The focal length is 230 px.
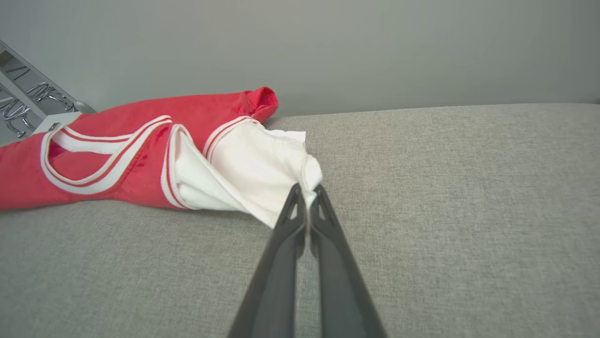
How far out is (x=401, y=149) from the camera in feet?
0.660

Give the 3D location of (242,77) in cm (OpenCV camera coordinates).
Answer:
(-11.0, -17.3, 43.7)

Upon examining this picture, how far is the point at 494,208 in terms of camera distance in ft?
0.522

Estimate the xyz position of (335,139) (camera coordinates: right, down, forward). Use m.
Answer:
(0.034, -0.027, 0.221)

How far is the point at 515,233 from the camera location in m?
0.148

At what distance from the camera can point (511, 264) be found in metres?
0.138

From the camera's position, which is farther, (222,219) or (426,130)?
(426,130)

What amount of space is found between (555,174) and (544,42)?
0.857ft

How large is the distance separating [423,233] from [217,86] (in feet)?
1.482

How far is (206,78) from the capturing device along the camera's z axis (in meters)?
0.452

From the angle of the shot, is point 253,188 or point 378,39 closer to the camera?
point 253,188

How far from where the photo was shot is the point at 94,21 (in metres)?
0.378

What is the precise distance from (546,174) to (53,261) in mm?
413

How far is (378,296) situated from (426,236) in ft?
0.172

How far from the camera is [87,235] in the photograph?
0.656 feet

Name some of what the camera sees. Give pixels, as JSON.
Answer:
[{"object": "metal rack", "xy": [28, 101]}]

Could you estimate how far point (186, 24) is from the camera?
36.2 centimetres

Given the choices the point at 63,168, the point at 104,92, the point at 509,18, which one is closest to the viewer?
the point at 63,168
